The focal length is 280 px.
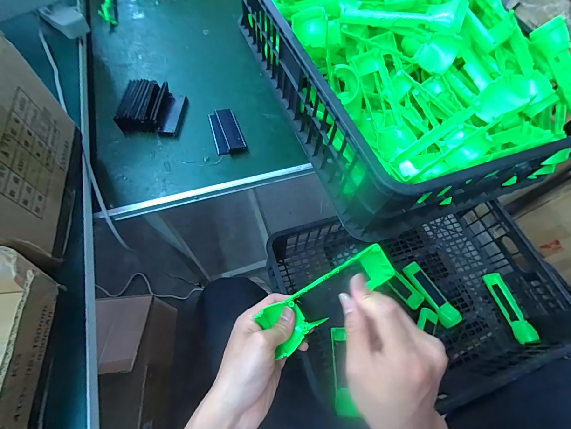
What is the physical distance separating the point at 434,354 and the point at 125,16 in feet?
2.828

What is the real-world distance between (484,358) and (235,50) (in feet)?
2.943

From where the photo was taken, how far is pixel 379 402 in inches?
8.36

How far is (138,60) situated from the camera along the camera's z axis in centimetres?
57.9

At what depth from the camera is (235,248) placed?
3.887 ft

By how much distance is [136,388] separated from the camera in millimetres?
712

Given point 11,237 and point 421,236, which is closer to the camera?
point 11,237

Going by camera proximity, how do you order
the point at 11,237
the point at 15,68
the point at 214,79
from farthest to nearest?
the point at 214,79 > the point at 15,68 > the point at 11,237

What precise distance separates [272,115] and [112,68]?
0.344 meters

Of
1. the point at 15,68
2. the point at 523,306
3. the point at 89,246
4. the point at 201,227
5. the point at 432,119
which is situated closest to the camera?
the point at 15,68

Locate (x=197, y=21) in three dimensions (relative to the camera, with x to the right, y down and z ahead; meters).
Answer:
(-0.203, -0.446, 0.649)

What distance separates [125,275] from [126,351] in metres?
0.464

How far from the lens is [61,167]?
1.178 feet

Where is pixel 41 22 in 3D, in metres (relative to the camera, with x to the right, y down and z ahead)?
(-0.482, -0.380, 0.561)

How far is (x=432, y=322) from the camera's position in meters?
0.672

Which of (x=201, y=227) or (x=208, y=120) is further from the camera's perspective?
(x=201, y=227)

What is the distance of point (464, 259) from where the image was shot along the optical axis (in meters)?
0.779

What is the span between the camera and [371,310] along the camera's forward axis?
221 mm

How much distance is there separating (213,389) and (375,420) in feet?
0.460

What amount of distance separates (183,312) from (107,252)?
0.351 meters

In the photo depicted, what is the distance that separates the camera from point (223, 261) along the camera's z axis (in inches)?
45.77

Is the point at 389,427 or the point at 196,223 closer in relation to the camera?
the point at 389,427

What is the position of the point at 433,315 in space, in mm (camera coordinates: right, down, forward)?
(358, 243, 685)
